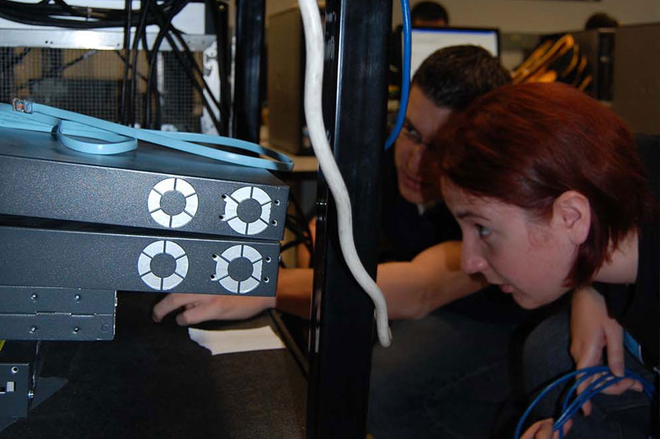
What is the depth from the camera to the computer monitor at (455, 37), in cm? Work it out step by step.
Opposite edges: (411, 51), (499, 51)
Real size across the line of sight ≈ 30.5 cm
Size in the image = 499 - 411 = 88 px
Focal length ≈ 670 px
Distance from the camera = focal length × real size / size in the image = 670 × 30.5 / 88 = 232.2 cm
